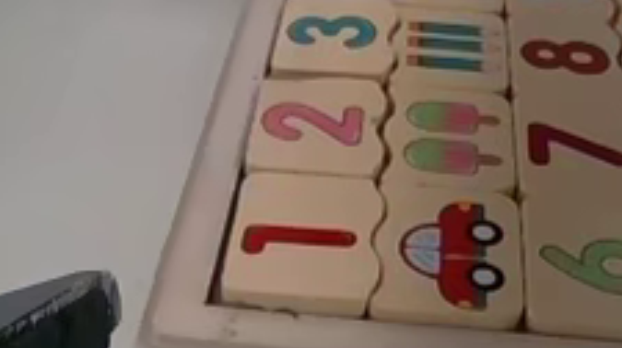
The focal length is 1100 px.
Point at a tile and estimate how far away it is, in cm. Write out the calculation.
Location: (302, 258)
Edge pixels: (231, 238), (372, 250)
Span in pixels = √((372 − 231)² + (250 − 238)²) = 142 px
Actual span ≈ 2.7 cm
Depth = focal length × actual span ÷ span in pixels = 1100 × 2.7 ÷ 142 = 20.9 cm
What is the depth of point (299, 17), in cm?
27.3
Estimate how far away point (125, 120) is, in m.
0.238
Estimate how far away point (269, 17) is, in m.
0.273
